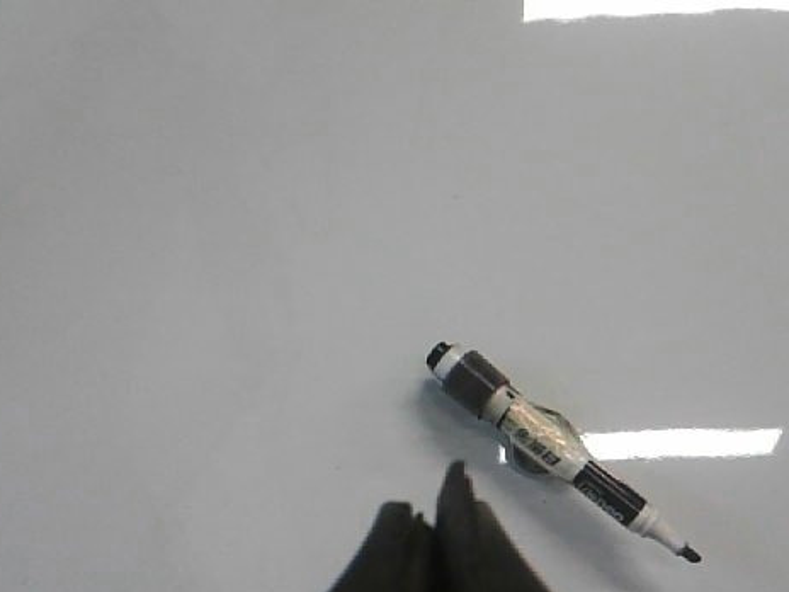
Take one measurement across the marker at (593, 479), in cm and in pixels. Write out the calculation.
Actual size: about 13.8 cm
Edge pixels: (428, 354), (700, 559)
Size in pixels = sqrt((700 - 428)^2 + (559 - 354)^2) = 341 px
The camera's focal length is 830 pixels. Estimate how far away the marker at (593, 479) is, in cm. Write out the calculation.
Depth = focal length * actual size / size in pixels = 830 * 13.8 / 341 = 33.6 cm
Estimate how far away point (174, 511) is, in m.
0.36
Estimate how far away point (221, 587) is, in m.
0.36
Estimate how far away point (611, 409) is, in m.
0.37
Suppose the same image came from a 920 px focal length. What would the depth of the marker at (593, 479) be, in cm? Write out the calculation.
Depth = focal length * actual size / size in pixels = 920 * 13.8 / 341 = 37.2 cm
